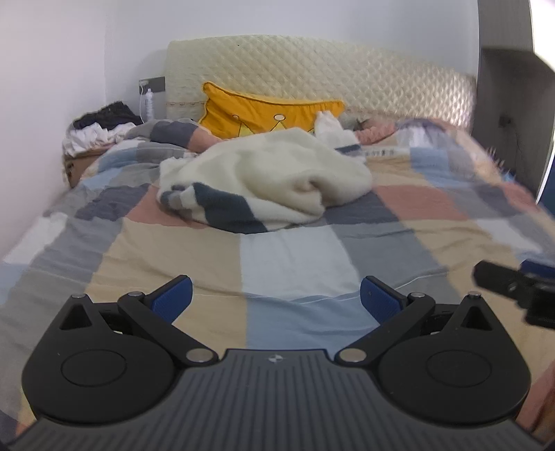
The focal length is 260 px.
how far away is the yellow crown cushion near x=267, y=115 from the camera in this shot 1095mm
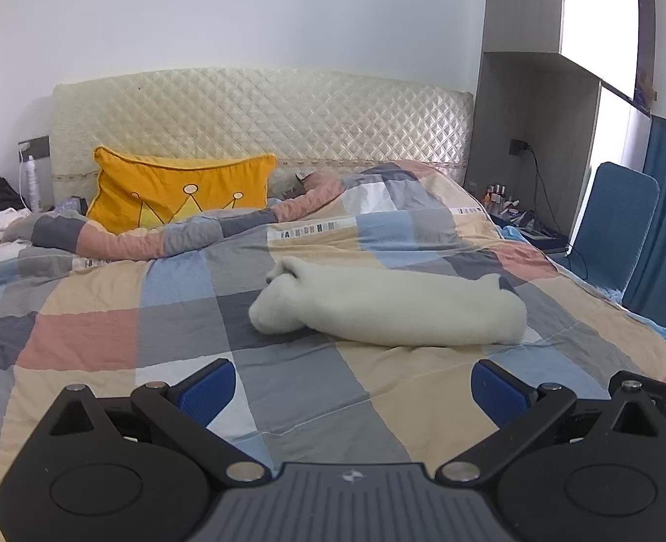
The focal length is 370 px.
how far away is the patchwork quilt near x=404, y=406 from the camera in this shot 478mm
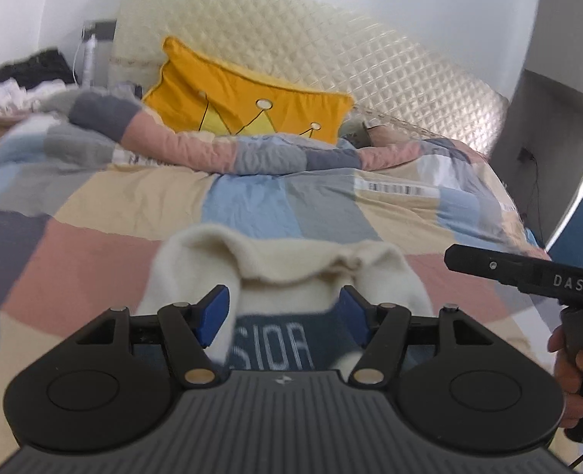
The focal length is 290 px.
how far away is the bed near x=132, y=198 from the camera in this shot 421mm
